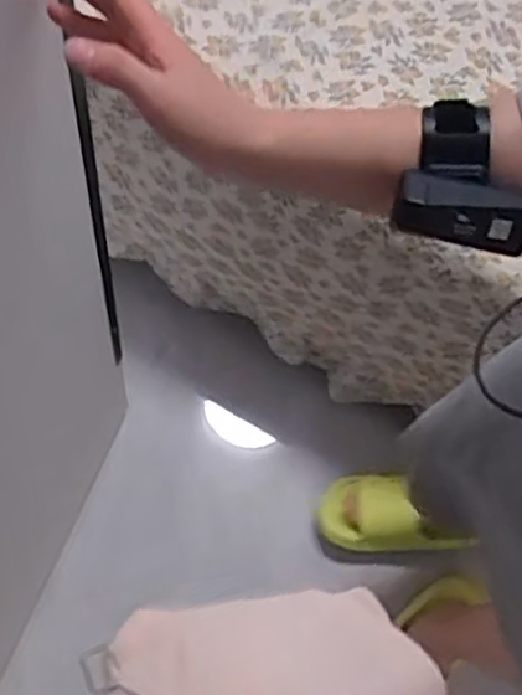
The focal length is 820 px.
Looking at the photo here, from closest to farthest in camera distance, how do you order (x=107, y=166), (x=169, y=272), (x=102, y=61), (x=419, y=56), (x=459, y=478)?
(x=102, y=61), (x=459, y=478), (x=419, y=56), (x=107, y=166), (x=169, y=272)

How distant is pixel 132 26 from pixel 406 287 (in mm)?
666

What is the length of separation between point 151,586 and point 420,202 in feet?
3.295

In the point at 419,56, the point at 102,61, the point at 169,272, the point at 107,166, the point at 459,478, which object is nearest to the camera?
the point at 102,61

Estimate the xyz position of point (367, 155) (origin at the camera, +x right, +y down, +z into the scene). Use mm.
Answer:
(60, -107, 451)

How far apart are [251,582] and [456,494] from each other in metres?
0.602

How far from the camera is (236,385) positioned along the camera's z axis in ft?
4.721

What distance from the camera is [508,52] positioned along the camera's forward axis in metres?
1.036

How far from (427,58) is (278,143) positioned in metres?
0.662

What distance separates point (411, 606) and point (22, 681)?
1.824ft

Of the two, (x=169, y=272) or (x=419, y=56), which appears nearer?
(x=419, y=56)

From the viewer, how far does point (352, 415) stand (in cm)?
148.0

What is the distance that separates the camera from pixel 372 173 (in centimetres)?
45.5

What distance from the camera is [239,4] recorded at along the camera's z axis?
102.7cm

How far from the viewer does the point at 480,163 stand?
0.435 m

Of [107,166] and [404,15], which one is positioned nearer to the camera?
[404,15]

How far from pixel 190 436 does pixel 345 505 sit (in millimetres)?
287

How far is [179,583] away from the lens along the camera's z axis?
1.300 meters

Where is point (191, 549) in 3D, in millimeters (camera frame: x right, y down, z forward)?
(-110, 311, 1316)

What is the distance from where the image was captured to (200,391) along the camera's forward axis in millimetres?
1404

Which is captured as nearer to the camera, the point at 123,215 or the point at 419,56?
the point at 419,56

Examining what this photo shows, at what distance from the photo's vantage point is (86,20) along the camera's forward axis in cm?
47.3

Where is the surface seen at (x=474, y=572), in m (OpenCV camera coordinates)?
(0.303, 0.317, 1.226)
